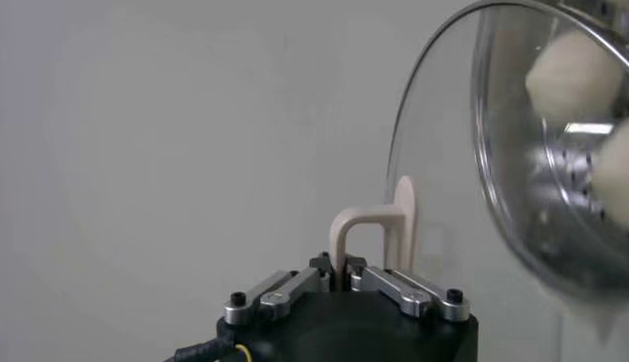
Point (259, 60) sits 21.5 inches from the camera.
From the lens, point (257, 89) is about 21.8 inches away.
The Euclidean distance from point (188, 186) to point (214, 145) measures 3.6 inches.
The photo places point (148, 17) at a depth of 22.2 inches.
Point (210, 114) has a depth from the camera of 22.6 inches.
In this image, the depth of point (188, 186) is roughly 23.6 inches.
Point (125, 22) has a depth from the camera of 22.5 inches.
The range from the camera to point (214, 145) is 22.8 inches.
